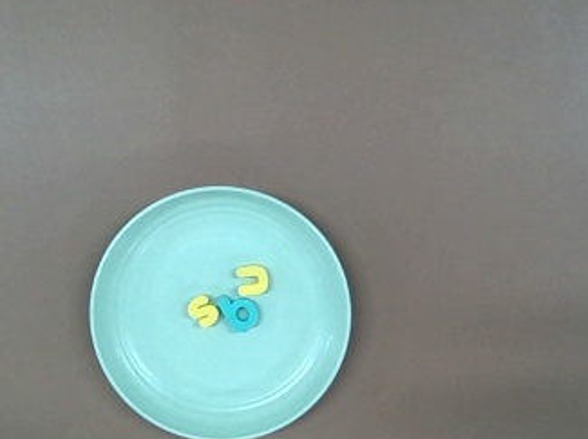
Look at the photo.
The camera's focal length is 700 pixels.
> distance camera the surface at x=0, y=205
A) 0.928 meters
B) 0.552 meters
B) 0.552 meters
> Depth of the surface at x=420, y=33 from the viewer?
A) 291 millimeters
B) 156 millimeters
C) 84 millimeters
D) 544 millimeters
D) 544 millimeters
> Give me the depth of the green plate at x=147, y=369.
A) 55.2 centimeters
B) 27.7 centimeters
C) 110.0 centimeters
A) 55.2 centimeters
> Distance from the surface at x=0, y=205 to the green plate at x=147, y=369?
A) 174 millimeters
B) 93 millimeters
A) 174 millimeters
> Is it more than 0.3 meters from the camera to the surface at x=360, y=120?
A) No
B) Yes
B) Yes
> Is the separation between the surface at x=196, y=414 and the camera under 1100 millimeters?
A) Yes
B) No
A) Yes
